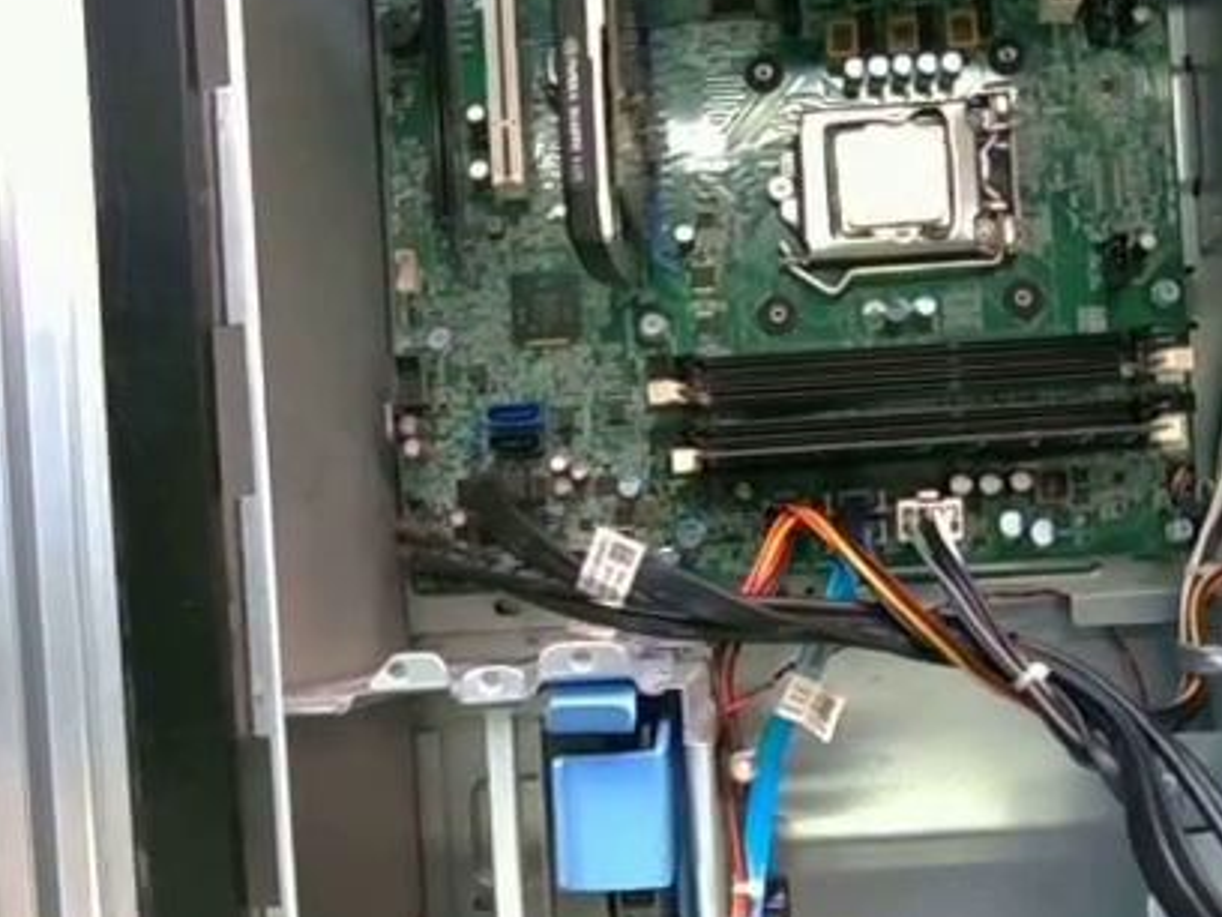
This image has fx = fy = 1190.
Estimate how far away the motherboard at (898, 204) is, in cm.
36.9
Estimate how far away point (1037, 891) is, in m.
0.383
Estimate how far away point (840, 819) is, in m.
0.386
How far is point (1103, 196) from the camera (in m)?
0.364
